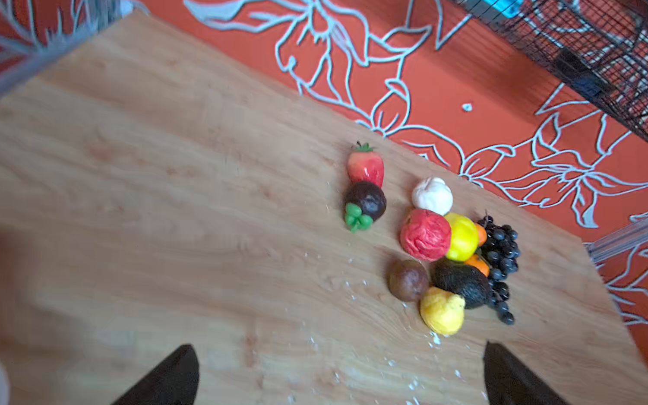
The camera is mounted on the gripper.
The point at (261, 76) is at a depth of 535 millimetres.
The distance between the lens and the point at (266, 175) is 418 millimetres.
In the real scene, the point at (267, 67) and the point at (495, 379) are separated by 550 millimetres, point to point.
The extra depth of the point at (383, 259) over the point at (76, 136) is 90 millimetres.
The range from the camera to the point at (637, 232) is 686 millimetres.
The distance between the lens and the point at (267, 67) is 532 millimetres.
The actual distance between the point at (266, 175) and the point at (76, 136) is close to 213 millimetres.
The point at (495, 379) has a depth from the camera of 86 millimetres.
